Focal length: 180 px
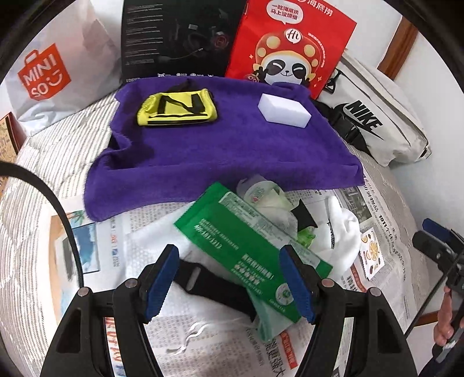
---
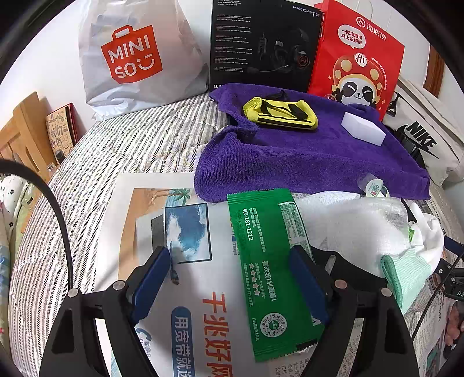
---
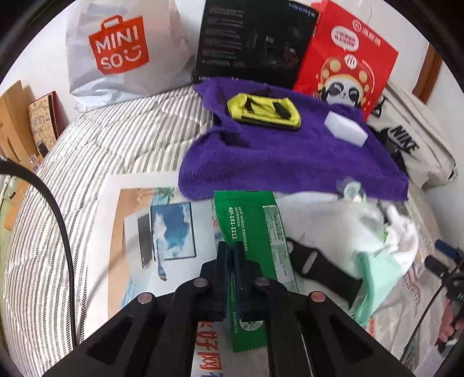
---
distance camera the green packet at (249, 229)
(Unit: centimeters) The image puts the green packet at (249, 229) at a depth of 13.4 cm.
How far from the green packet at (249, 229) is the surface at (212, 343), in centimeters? distance from the surface at (212, 343) to the green packet at (249, 229) is roughly 8.9 cm
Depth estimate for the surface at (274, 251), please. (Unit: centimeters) The range from the camera to the surface at (274, 251) is 12.6 cm.
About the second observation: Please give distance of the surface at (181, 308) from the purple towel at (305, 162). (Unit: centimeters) The surface at (181, 308) and the purple towel at (305, 162) sit about 14.5 cm from each other.
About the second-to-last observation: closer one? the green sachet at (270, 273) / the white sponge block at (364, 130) The nearer to the camera, of the green sachet at (270, 273) and the white sponge block at (364, 130), is the green sachet.
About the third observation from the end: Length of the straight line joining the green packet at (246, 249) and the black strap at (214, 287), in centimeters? The vector from the green packet at (246, 249) to the black strap at (214, 287) has a length of 4.2 cm.
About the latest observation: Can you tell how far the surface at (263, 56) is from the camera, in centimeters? The surface at (263, 56) is at a depth of 25.6 cm.
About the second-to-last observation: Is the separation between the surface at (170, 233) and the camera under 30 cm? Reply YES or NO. YES
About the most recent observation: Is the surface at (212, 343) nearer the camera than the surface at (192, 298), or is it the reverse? Looking at the surface at (212, 343) and the surface at (192, 298), what sits nearer the lens is the surface at (192, 298).
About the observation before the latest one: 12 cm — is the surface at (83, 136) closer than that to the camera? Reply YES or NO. NO
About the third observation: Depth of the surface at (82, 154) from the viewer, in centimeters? Measured from the camera, the surface at (82, 154) is 16.4 cm away.
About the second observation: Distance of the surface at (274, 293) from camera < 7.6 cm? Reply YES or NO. NO
